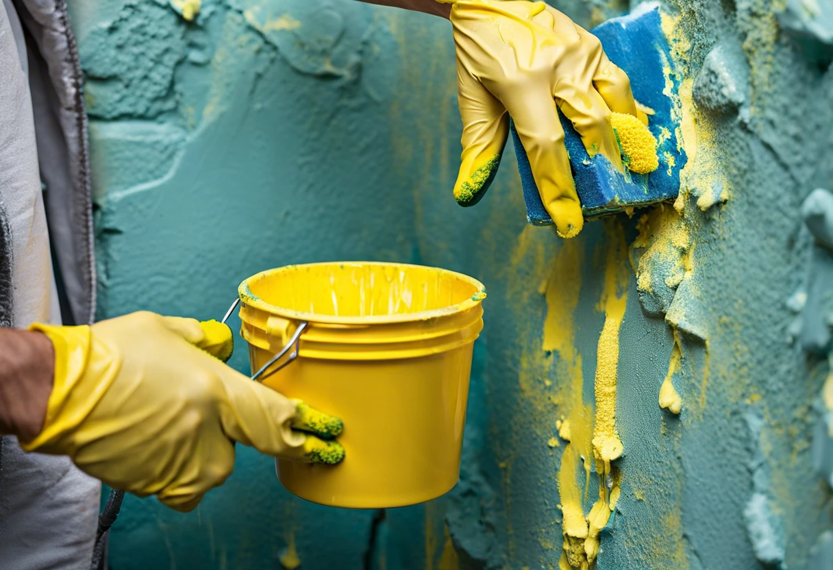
Please tell me the depth of pixel (x=762, y=39) as seen from the camera.
A: 737 mm
B: 1307 mm
C: 2319 mm
Answer: A
Tell me how far into the scene the blue sponge at (x=648, y=89) sits, measured from the camera.
A: 866 mm
B: 561 mm
Answer: A
What depth does the camera see the bucket rim at (x=359, y=319) at?
A: 1420 mm
B: 809 mm
C: 2490 mm
D: 4368 mm
Answer: B
Please tell me the depth of pixel (x=760, y=413) as seen from the camera.
A: 1292 mm
B: 748 mm
C: 433 mm
D: 2232 mm
Answer: B
